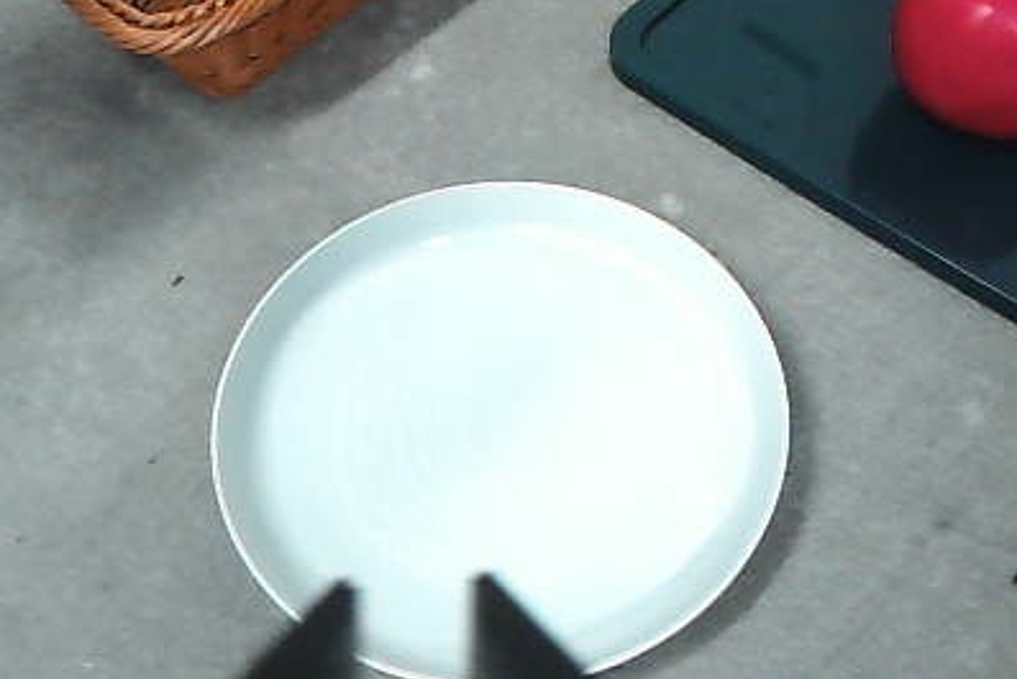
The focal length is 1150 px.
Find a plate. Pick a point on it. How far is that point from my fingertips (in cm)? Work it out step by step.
Where the fingertips would meet: pixel (418, 615), depth ≈ 12.3 cm
Plate: pixel (511, 380), depth ≈ 39.5 cm
Forward = object depth - fingertip depth = 39.5 - 12.3 = 27.2 cm
Right of the fingertips ≈ 3.4 cm
Down from the fingertips ≈ -1.5 cm
Total distance = √(forward² + right² + down²) = √(27.2² + 3.4² + (-1.5)²) = 27.5 cm
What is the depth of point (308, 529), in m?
0.374
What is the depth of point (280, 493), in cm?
38.1
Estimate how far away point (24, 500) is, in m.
0.401
